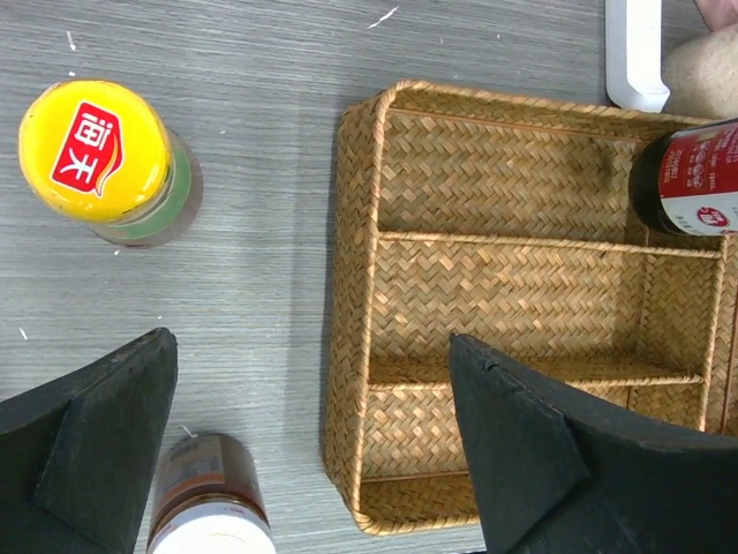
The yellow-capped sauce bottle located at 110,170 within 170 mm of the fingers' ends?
yes

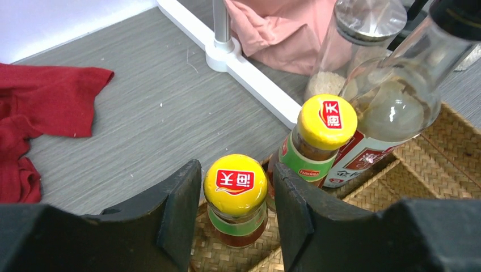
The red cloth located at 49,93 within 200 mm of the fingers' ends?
no

